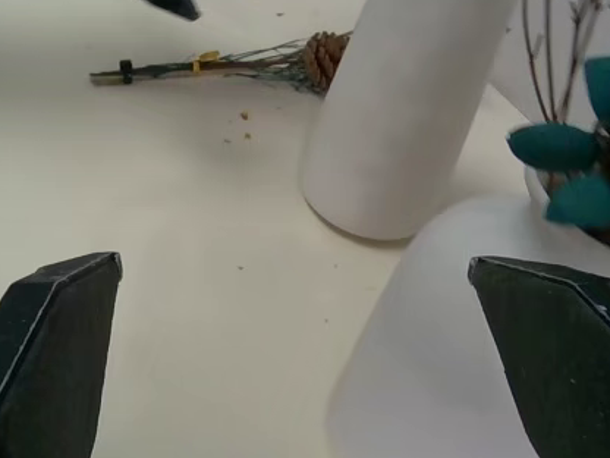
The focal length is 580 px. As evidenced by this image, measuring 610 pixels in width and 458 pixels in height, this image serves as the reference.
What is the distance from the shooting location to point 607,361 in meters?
0.073

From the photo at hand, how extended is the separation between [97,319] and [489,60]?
233mm

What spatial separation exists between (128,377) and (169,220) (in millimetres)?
93

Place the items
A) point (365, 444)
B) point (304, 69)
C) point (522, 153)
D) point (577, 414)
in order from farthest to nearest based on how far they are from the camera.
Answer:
point (304, 69) > point (365, 444) > point (522, 153) > point (577, 414)

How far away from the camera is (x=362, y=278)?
11.96 inches

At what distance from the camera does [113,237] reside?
285 mm

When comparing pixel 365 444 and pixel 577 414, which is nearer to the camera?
pixel 577 414

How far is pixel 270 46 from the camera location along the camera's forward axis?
0.447 metres

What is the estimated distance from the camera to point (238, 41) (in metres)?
0.442

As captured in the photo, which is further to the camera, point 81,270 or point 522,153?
point 522,153

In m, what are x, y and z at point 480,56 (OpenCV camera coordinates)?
(0.077, -0.076, 0.260)

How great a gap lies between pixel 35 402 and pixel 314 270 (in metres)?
0.241

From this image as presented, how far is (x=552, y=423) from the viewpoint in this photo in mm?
84

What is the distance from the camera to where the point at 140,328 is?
0.828 feet

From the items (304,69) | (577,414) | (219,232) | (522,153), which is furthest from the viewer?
(304,69)

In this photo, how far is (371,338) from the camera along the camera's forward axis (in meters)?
0.213

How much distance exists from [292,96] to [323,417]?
0.239 metres

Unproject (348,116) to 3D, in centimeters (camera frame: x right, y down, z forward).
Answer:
(2.1, -5.5, 28.8)

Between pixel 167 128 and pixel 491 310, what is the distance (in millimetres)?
288

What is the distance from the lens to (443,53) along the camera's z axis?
25.3cm

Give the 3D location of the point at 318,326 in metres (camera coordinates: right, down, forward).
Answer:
(0.006, 0.046, 0.276)

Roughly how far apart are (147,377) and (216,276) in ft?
0.208

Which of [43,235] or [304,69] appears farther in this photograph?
[304,69]
